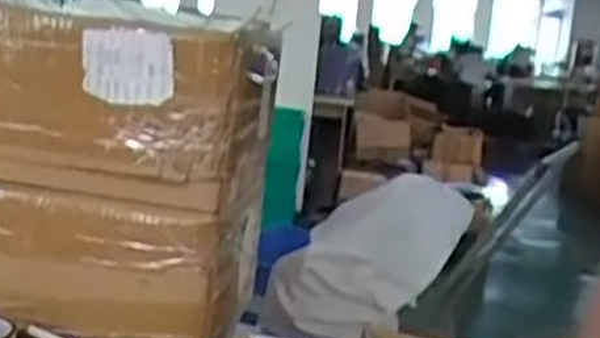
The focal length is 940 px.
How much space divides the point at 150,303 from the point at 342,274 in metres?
1.71

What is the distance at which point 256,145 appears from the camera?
1.23m

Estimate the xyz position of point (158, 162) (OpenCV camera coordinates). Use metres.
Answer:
(-0.153, -0.007, 1.009)

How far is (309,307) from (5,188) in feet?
5.66

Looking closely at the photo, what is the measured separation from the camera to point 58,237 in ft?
3.35

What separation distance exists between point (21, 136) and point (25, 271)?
152 millimetres

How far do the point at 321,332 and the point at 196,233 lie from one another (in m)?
1.80

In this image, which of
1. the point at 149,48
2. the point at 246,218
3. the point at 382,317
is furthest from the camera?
the point at 382,317

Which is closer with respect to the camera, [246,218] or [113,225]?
[113,225]

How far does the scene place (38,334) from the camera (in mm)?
972

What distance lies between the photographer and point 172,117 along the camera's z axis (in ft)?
3.29

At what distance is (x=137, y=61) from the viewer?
0.99m

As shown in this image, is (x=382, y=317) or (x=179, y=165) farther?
(x=382, y=317)

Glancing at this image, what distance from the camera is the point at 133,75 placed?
3.273 ft

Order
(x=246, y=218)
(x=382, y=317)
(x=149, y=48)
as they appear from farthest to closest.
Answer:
(x=382, y=317) → (x=246, y=218) → (x=149, y=48)

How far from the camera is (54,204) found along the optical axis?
3.349 ft

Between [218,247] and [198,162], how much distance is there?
9.7 centimetres

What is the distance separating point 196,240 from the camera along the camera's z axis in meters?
1.01

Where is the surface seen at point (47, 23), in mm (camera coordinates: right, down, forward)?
(-271, -157, 1003)

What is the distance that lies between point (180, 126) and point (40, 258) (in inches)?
8.55

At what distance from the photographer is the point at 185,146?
1002 mm

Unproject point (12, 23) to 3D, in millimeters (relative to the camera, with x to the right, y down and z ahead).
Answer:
(-312, -158, 1012)
